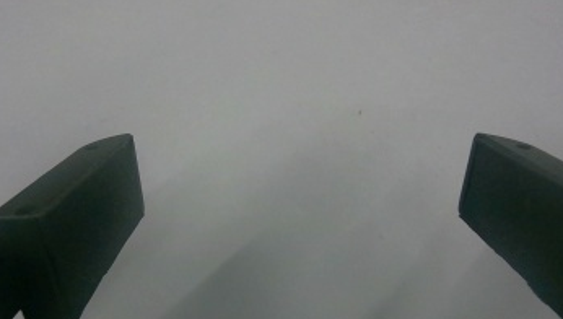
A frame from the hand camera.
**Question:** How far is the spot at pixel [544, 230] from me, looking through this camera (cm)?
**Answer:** about 7.1 centimetres

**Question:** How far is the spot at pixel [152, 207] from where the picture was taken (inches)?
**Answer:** about 5.4 inches

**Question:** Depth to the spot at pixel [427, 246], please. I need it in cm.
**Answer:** about 12.3 centimetres

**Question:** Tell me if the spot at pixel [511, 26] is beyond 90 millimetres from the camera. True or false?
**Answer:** true

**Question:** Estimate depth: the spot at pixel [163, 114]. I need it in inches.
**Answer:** about 6.4 inches

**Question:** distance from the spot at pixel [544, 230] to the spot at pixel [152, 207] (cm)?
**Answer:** about 12.2 centimetres

